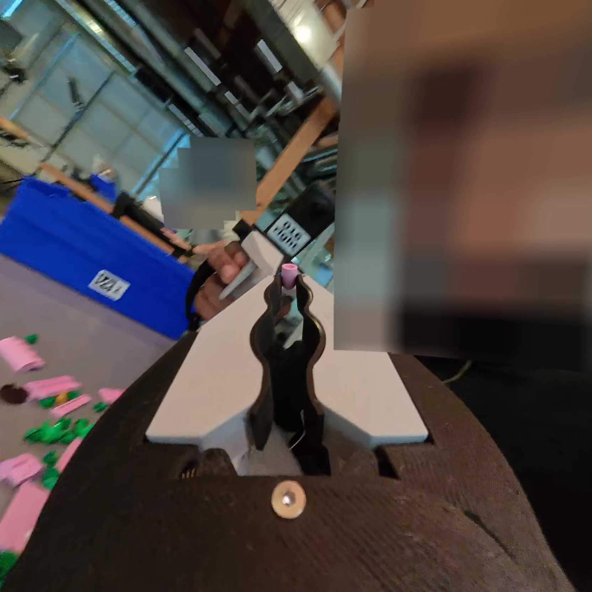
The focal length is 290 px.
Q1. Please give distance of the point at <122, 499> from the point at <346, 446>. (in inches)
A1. Just about 1.9 inches.

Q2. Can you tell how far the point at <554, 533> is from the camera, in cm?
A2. Roughly 20.0 centimeters.

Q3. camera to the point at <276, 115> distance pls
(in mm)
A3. 3901 millimeters or so.

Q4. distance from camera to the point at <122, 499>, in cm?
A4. About 5.2 centimeters.

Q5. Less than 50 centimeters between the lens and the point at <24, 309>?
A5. Yes

